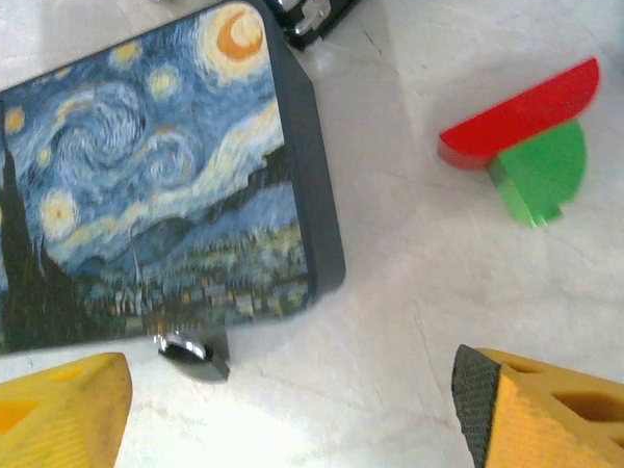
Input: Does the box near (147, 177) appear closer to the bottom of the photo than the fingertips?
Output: nope
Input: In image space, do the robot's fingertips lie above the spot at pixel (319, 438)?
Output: yep
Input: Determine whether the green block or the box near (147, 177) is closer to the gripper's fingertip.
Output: box
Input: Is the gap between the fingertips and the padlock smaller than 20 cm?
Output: yep
